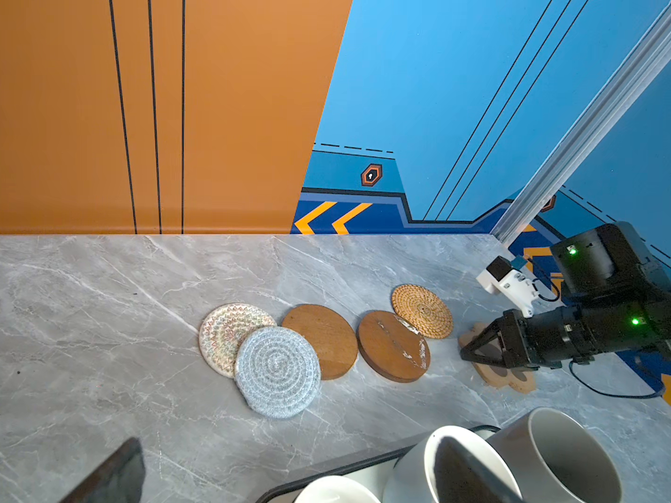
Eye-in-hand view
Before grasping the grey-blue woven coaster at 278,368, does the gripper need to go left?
yes
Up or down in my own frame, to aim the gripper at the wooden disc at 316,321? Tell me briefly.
Move the gripper down.
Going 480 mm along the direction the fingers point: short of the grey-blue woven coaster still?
no
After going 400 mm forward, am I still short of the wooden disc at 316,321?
no
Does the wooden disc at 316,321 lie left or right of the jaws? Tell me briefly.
Confirmed: right.
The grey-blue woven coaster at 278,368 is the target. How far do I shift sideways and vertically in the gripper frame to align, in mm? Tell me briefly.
Move the gripper 11 mm left and 176 mm down.
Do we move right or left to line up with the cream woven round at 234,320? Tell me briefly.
Hmm, left.
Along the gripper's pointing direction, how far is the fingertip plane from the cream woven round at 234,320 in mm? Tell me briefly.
About 294 mm.
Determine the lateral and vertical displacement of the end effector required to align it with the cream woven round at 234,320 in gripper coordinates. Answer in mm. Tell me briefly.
Move the gripper 72 mm left and 151 mm down.
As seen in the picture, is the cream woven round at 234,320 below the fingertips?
No.
